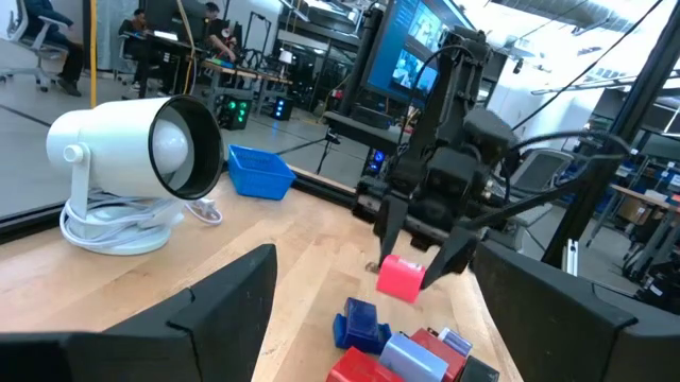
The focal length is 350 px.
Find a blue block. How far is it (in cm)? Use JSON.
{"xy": [359, 333], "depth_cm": 33.5}
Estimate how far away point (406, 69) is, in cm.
124.3
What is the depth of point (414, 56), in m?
1.240
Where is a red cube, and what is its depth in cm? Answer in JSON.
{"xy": [357, 367], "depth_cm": 29.4}
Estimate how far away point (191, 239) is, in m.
0.450
